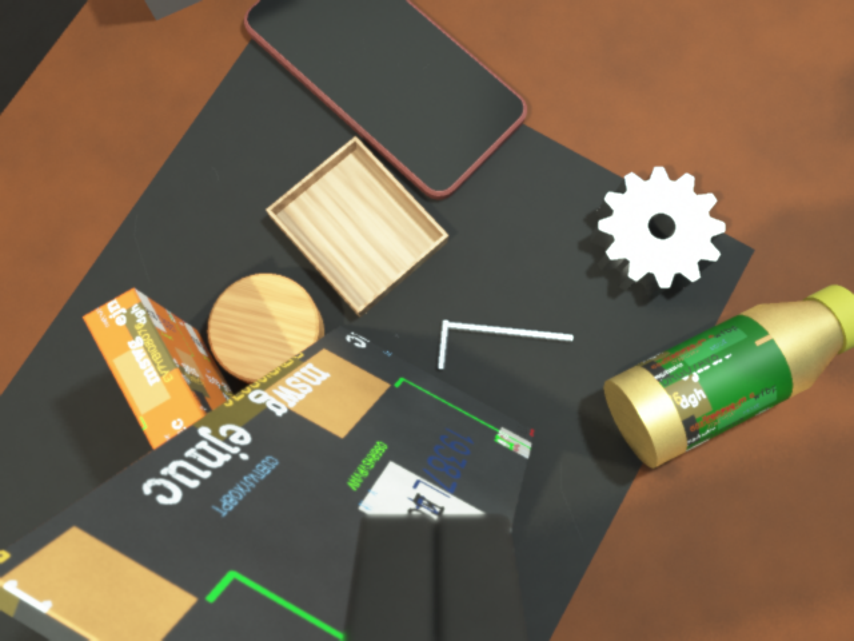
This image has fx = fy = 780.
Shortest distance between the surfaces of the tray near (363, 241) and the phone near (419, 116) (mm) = 5 mm
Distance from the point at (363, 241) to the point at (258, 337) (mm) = 74 mm
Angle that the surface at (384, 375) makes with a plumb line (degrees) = 27 degrees
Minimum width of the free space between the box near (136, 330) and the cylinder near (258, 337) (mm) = 4 mm
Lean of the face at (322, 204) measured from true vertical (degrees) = 90 degrees
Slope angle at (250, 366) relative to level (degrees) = 0 degrees
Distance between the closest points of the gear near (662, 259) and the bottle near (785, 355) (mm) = 23 mm
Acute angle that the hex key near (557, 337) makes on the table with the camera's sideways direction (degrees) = 6 degrees
